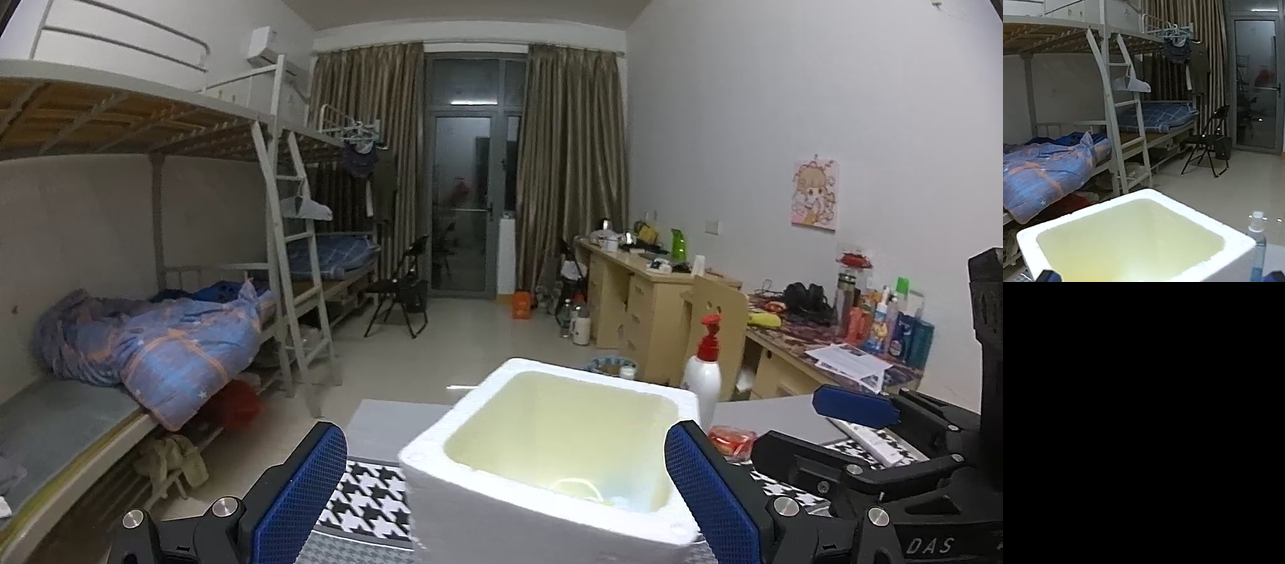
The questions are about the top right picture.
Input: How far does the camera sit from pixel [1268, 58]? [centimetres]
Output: 349.6
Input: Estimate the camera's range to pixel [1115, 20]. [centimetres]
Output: 367.1
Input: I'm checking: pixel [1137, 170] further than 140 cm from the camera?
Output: yes
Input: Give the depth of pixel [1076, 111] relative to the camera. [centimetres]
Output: 314.4
